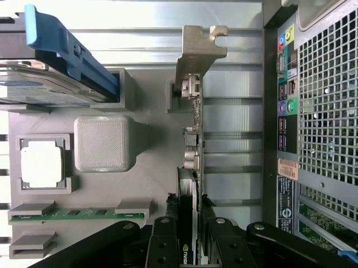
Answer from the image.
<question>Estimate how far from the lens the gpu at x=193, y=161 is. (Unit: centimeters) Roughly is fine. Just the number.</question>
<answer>15</answer>
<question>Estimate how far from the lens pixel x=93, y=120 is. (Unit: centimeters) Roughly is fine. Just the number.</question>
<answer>11</answer>
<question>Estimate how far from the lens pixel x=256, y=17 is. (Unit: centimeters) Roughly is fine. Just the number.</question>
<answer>25</answer>
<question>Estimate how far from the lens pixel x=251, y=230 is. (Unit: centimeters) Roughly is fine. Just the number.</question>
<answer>10</answer>
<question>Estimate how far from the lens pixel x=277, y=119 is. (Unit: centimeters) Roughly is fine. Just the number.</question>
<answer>24</answer>
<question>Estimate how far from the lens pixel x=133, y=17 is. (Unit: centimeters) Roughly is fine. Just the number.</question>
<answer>25</answer>
